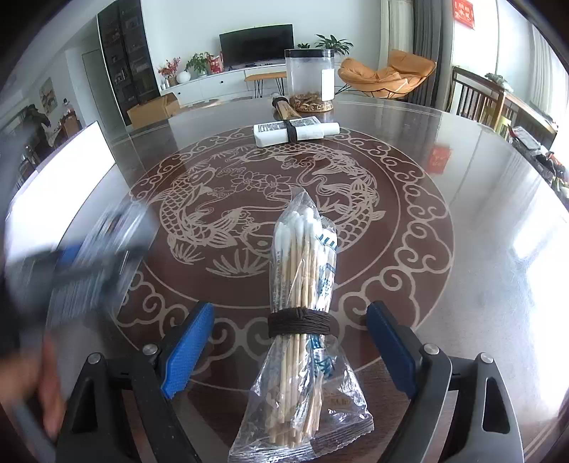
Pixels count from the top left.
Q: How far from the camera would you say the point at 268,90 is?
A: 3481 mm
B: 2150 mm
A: B: 2150 mm
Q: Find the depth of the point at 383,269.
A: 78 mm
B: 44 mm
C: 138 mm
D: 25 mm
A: C: 138 mm
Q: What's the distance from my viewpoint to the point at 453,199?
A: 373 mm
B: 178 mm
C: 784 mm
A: B: 178 mm
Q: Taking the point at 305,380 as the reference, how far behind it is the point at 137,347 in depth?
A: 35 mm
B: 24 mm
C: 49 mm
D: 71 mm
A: A: 35 mm
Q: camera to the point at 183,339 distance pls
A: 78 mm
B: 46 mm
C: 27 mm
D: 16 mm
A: A: 78 mm
